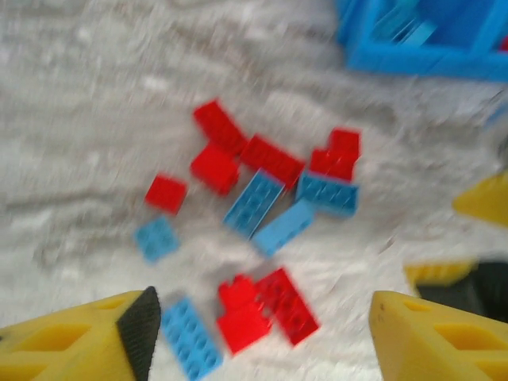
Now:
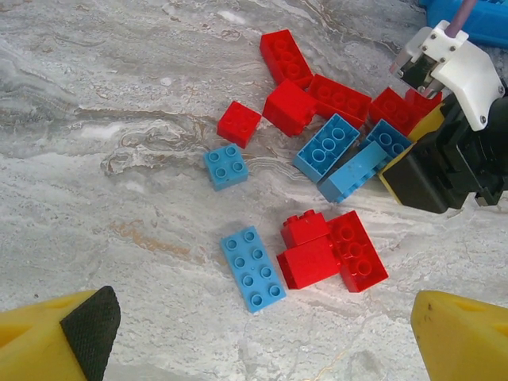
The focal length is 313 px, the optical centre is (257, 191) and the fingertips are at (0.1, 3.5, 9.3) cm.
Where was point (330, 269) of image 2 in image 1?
[262, 331]
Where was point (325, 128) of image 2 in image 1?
[250, 186]
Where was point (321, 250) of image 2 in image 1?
[251, 313]
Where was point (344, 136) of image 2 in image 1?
[269, 191]
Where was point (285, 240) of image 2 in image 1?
[221, 303]
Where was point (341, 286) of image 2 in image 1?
[281, 339]
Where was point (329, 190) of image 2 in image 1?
[259, 248]
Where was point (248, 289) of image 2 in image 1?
[184, 362]
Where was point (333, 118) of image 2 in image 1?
[258, 175]
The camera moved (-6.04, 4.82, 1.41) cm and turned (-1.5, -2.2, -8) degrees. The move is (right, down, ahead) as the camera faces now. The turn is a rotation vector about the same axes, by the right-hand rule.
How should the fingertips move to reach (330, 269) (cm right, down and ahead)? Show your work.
Match in image 1: (262, 331)
Lens distortion: small
Corrected for the turn = (262, 331) rotated by (1.5, 2.2, 8) degrees = (255, 321)
Disparity in x = 255 - 330 = -75 px
Pixels from centre = 255 - 257 = -2 px
Depth = (focal length * move right - pixels from centre * move ahead) / disparity = (313 * (-6.04) - (-2) * 1.41) / (-75) = (-1890.52 - (-2.82)) / (-75) = -1887.7 / (-75) = 25.2 cm
Right of the camera = (x - centre x) * depth / focal length = (330 - 257) * 25.2 / 313 = 5.9 cm
Down from the camera = (y - centre y) * depth / focal length = (269 - 191) * 25.2 / 313 = 6.3 cm
From the fingertips = (right, down, depth) - fingertips = (5.9, 6.3, 25.2) - (0.1, 3.5, 9.3) = (5.8, 2.8, 15.9) cm
Between the fingers? no
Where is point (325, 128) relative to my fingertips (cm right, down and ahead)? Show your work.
Match in image 1: (250, 186)
Lens distortion: small
Corrected for the turn = (250, 186) rotated by (1.5, 2.2, 8) degrees = (263, 178)
Disparity in x = 263 - 325 = -62 px
Pixels from centre = 263 - 257 = 6 px
Depth = (focal length * move right - pixels from centre * move ahead) / disparity = (313 * (-6.04) - 6 * 1.41) / (-62) = (-1890.52 - 8.46) / (-62) = -1898.98 / (-62) = 30.6 cm
Right of the camera = (x - centre x) * depth / focal length = (325 - 257) * 30.6 / 313 = 6.6 cm
Down from the camera = (y - centre y) * depth / focal length = (128 - 191) * 30.6 / 313 = -6.2 cm
From the fingertips = (right, down, depth) - fingertips = (6.6, -6.2, 30.6) - (0.1, 3.5, 9.3) = (6.5, -9.7, 21.3) cm
Between the fingers? no
